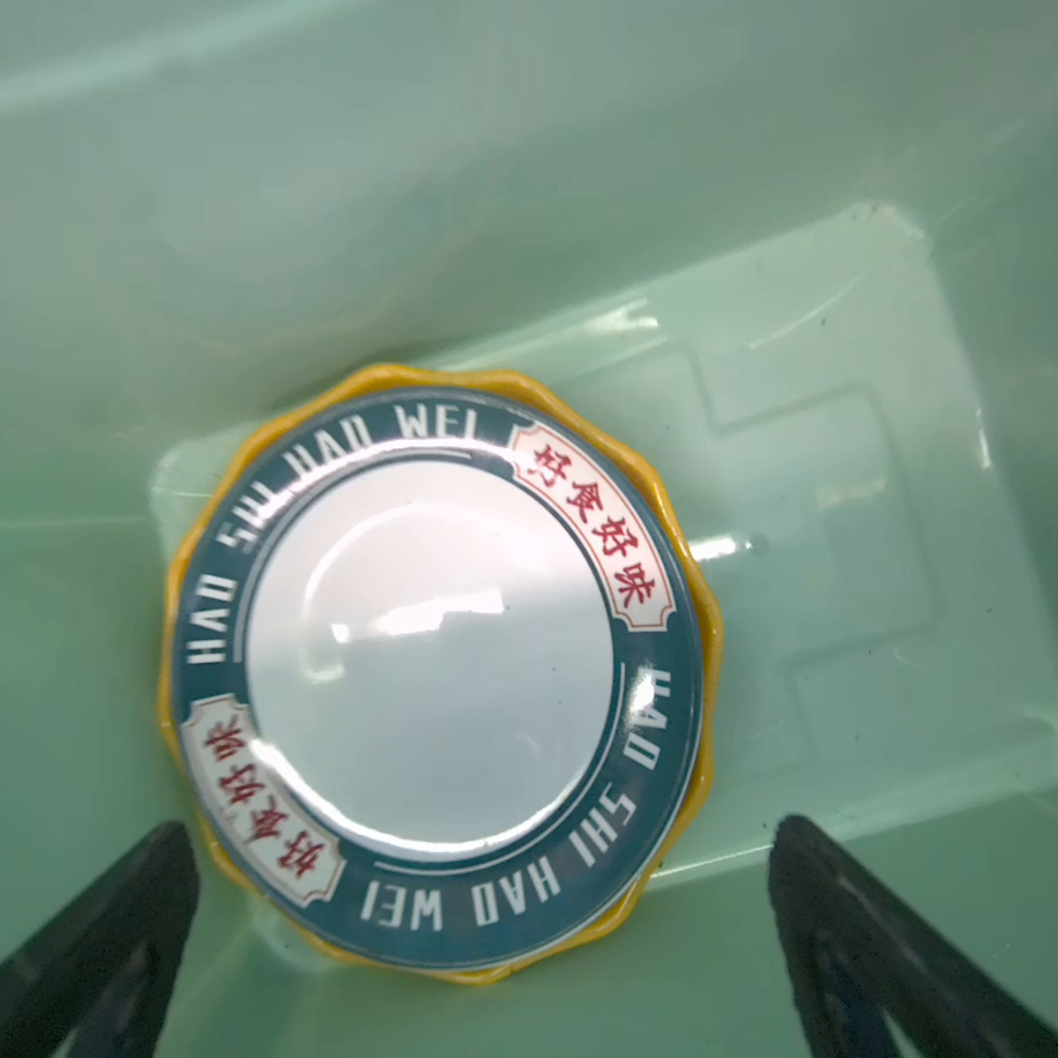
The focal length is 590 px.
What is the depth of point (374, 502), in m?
0.200
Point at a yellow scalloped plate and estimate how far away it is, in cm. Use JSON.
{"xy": [710, 642], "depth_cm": 19.0}
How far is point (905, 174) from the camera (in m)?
0.189
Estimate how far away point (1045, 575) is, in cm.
19.5
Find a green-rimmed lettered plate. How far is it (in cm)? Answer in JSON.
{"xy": [432, 668], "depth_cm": 20.5}
